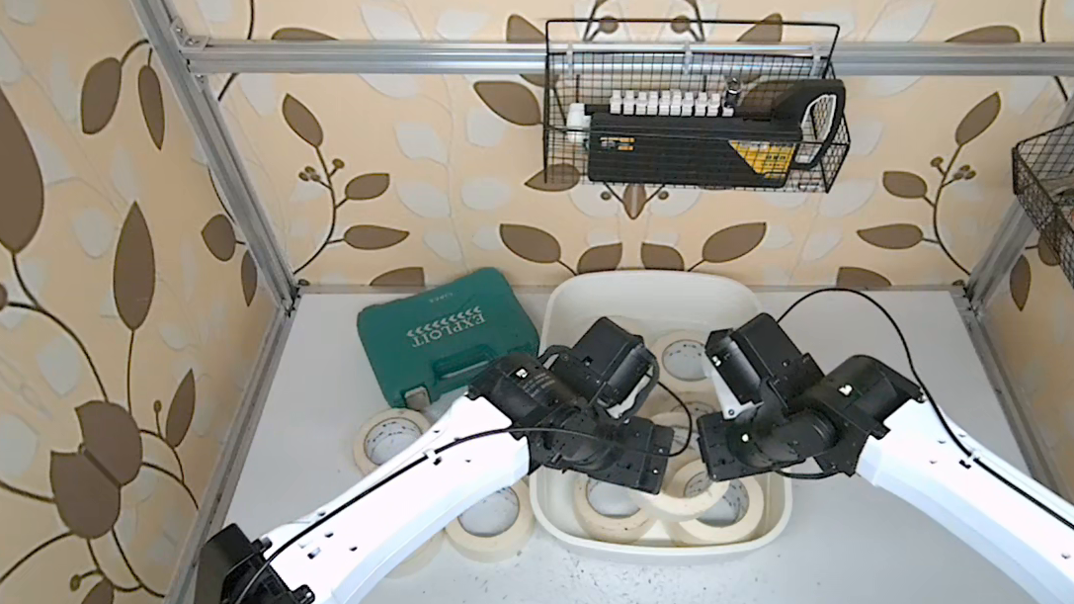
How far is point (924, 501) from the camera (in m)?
0.516
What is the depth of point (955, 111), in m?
1.018
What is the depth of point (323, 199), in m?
1.134
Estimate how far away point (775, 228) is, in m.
1.182
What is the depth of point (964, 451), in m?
0.502
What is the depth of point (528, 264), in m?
1.229
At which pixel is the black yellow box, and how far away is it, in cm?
(779, 131), 84.9 cm
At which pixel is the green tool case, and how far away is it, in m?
(407, 343), 1.106 m
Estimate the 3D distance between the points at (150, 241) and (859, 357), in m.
0.847
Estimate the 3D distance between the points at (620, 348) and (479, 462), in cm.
15.5
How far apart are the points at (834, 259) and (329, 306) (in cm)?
85.5
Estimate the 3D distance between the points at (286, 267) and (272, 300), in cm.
6.8
